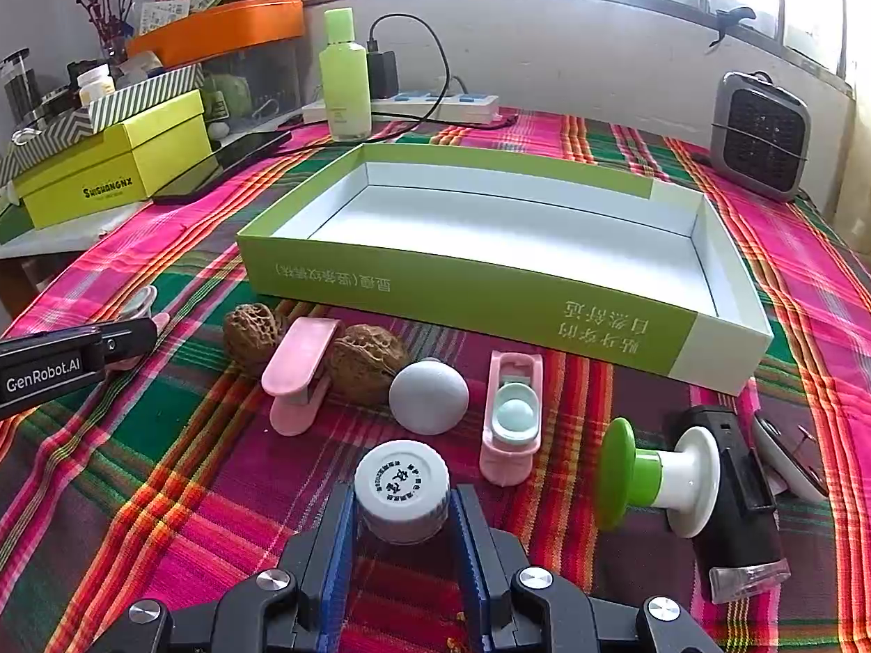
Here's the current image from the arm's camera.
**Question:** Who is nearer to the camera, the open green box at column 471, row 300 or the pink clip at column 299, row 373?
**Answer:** pink clip

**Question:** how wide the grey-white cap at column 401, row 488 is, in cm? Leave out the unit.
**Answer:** 2.6

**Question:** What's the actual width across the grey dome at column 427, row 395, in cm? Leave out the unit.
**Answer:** 2.5

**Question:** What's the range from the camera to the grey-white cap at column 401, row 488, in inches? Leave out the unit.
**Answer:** 4.5

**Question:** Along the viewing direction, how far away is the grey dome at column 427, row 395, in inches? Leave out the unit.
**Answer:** 5.4

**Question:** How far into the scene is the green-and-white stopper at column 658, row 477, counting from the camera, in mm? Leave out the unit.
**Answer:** 101

